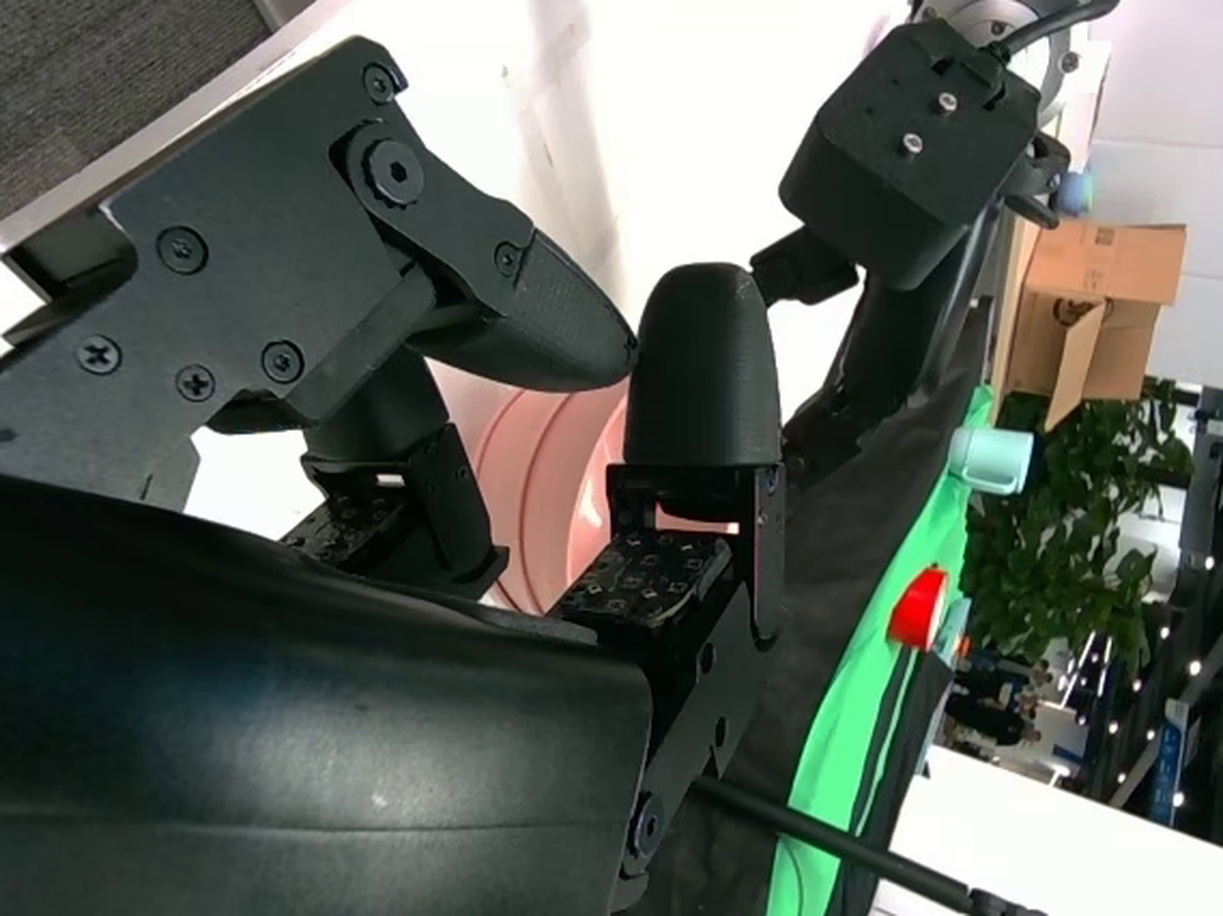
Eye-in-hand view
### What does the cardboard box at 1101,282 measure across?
325 millimeters

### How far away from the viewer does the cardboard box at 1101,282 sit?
1936 millimeters

